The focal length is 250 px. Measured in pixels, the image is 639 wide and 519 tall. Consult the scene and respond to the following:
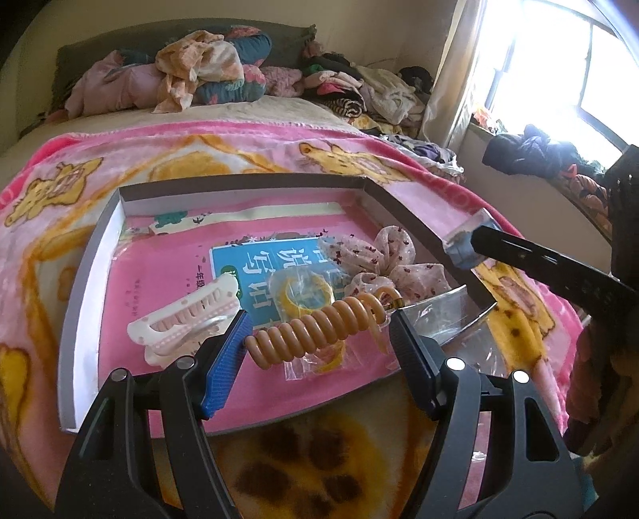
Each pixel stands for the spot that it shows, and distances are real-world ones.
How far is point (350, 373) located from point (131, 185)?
0.26 metres

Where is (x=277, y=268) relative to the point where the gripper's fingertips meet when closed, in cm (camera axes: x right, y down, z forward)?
(-3.3, -2.4, 6.6)

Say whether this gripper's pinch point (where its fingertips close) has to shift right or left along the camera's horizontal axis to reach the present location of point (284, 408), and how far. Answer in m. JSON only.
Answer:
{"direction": "left", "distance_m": 0.019}

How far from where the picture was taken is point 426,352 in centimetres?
8.1

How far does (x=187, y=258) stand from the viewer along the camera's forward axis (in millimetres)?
184

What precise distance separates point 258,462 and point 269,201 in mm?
247

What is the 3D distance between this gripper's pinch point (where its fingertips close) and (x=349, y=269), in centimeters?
7.0

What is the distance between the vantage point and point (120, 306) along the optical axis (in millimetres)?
134

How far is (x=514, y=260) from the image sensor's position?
0.374ft

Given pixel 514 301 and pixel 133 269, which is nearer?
pixel 133 269

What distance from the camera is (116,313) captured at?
0.421 ft

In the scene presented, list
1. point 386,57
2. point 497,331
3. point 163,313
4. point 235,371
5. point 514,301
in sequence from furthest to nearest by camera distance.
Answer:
point 386,57
point 514,301
point 497,331
point 163,313
point 235,371

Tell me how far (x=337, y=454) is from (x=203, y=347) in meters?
0.09

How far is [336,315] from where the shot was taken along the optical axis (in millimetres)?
112

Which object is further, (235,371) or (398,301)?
(398,301)

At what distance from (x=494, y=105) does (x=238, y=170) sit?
255.5cm

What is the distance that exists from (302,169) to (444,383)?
38.2cm

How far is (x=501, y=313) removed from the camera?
215mm

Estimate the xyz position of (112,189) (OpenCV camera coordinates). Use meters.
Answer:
(-0.279, -0.089, 0.236)

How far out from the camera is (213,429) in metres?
0.10

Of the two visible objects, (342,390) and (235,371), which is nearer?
(235,371)

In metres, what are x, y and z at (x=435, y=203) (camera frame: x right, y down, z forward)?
(0.210, -0.092, 0.405)

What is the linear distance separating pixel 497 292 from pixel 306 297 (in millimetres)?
240

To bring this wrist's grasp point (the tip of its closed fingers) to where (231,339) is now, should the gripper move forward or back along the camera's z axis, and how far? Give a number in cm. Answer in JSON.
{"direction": "back", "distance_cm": 3.9}

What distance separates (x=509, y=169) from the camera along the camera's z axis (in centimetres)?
115.3

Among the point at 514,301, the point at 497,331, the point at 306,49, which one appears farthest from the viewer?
the point at 306,49

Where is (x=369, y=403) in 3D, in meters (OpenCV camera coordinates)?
(0.031, 0.092, 0.130)
